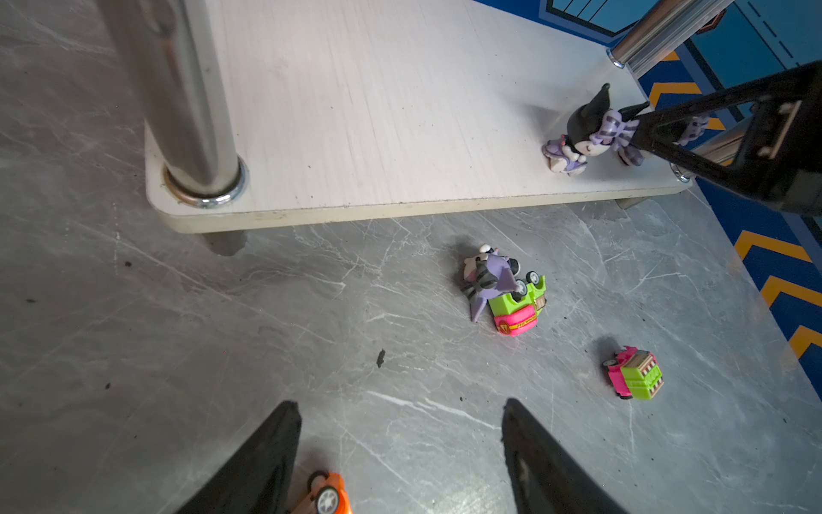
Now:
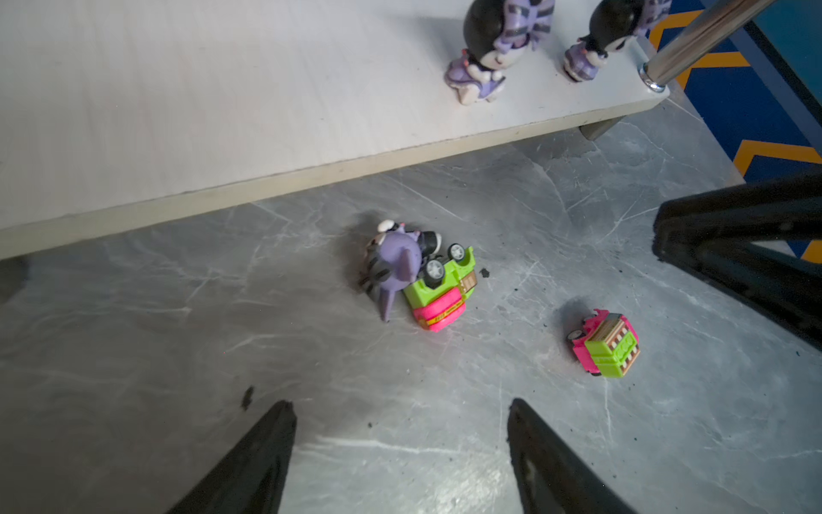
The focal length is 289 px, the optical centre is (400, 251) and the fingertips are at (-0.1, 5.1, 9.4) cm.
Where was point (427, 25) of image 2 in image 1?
[530, 108]
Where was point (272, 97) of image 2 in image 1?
[442, 147]
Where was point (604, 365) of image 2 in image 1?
[636, 388]
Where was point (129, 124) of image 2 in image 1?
[369, 154]
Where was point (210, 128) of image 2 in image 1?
[410, 163]
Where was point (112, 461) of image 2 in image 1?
[296, 383]
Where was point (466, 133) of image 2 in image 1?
[556, 192]
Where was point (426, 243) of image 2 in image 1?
[511, 267]
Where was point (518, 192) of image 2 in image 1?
[568, 240]
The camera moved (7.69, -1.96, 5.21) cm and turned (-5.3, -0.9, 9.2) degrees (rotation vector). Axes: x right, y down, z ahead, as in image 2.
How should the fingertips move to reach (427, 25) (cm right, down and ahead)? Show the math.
Match in image 1: (530, 108)
Lens distortion: small
Corrected for the turn = (530, 108) rotated by (5.3, 0.9, -9.2) degrees = (515, 51)
Disparity in x = 515 − 427 = 88 px
Pixels from centre = 515 − 400 = 115 px
Depth = (focal length × move right − pixels from centre × move ahead) / disparity = (289 × 7.69 − 115 × 5.21) / 88 = (2222.41 − 599.15) / 88 = 1623.26 / 88 = 18.4 cm
Right of the camera ≈ 1.7 cm
Down from the camera ≈ -13.5 cm
From the fingertips = (right, down, depth) − fingertips = (1.7, -13.5, 18.4) − (-0.1, 5.1, 9.4) = (1.8, -18.6, 9.0) cm
Between the fingers? no
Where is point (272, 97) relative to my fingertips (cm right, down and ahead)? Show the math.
Match in image 1: (442, 147)
Lens distortion: small
Corrected for the turn = (442, 147) rotated by (5.3, 0.9, -9.2) degrees = (428, 109)
Disparity in x = 428 − 272 = 156 px
Pixels from centre = 428 − 400 = 28 px
Depth = (focal length × move right − pixels from centre × move ahead) / disparity = (289 × 7.69 − 28 × 5.21) / 156 = (2222.41 − 145.88) / 156 = 2076.53 / 156 = 13.3 cm
Right of the camera ≈ -5.9 cm
Down from the camera ≈ -6.6 cm
From the fingertips = (right, down, depth) − fingertips = (-5.9, -6.6, 13.3) − (-0.1, 5.1, 9.4) = (-5.8, -11.7, 3.9) cm
Between the fingers? no
